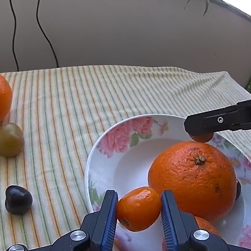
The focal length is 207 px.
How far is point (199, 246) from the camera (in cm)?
6.7
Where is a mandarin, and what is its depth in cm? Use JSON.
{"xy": [139, 208], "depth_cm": 9.9}
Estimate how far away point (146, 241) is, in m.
0.14
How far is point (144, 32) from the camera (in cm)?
47.8
